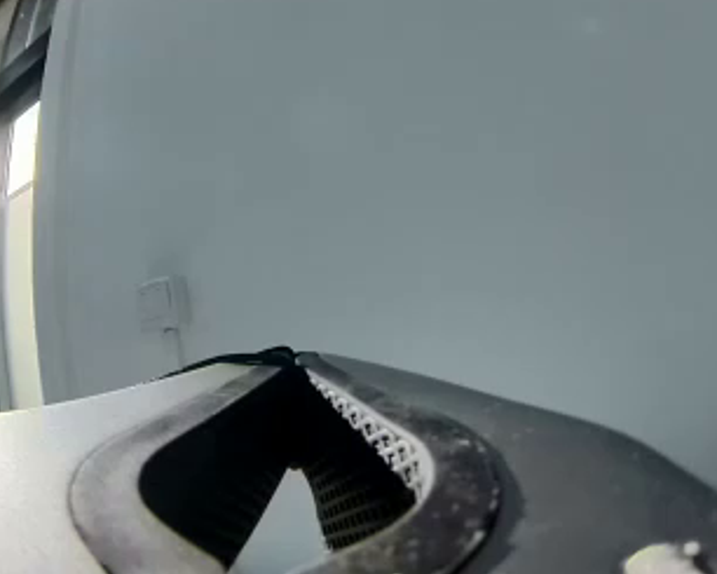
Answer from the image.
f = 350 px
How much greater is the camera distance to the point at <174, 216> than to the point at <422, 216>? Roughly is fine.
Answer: 77 millimetres
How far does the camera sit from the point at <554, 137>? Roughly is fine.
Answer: 446 millimetres
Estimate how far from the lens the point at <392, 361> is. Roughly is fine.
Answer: 492 millimetres
